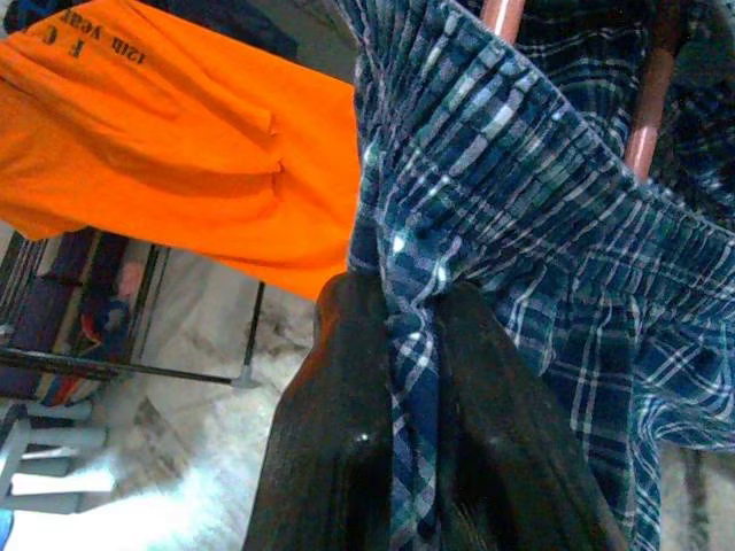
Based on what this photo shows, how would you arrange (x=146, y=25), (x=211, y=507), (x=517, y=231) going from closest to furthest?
(x=517, y=231) < (x=146, y=25) < (x=211, y=507)

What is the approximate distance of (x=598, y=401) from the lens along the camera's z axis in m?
0.110

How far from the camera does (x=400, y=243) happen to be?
7.6cm

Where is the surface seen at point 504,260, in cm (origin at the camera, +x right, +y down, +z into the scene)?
(2.7, -0.3, 9.4)

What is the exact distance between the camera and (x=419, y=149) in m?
0.075

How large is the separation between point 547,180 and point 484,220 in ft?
0.043

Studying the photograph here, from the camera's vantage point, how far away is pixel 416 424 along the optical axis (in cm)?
6.8

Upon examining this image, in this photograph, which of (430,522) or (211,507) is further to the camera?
(211,507)

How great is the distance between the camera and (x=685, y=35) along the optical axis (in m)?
0.114

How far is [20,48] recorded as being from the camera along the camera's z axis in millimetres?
627

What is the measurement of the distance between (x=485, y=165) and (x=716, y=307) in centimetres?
9.7

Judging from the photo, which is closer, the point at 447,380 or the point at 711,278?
the point at 447,380

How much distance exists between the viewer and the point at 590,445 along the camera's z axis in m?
0.105

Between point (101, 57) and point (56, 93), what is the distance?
3.16 inches

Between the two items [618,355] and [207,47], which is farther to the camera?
[207,47]

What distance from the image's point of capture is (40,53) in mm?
637

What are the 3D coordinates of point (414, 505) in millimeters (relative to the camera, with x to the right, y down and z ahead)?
(6, 33, 65)

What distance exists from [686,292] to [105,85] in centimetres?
77.9

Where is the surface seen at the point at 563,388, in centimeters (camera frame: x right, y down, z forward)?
(4.5, 2.6, 10.7)

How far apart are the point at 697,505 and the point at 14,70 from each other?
107.8cm

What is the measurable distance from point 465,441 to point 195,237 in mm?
841

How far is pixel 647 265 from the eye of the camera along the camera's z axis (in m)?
0.114

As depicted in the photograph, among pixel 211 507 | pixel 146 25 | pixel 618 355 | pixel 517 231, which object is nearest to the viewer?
pixel 517 231
